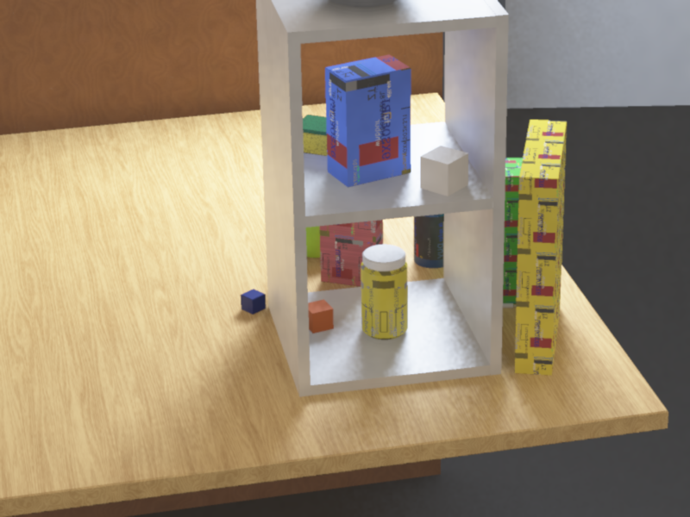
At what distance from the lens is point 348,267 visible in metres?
3.043

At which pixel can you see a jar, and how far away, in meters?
[384, 292], 2.817 meters

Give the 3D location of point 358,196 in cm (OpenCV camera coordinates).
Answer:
(1.9, -8.6, 267.9)

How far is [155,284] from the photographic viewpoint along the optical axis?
10.077ft

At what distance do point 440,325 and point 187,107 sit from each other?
1.001 metres

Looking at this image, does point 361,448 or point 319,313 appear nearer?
point 361,448

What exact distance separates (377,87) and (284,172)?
0.175 metres

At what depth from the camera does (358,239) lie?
9.892ft

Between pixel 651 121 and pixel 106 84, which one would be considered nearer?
pixel 106 84

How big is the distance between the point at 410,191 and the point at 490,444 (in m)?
0.368

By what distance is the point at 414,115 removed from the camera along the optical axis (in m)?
3.696

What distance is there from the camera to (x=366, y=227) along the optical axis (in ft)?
9.845

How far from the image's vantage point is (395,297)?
2825mm

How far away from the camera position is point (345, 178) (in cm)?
270.8

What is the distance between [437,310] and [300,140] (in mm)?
481

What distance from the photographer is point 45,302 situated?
3.022 meters

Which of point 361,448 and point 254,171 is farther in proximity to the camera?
point 254,171

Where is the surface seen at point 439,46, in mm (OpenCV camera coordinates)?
(185, -416, 3761)
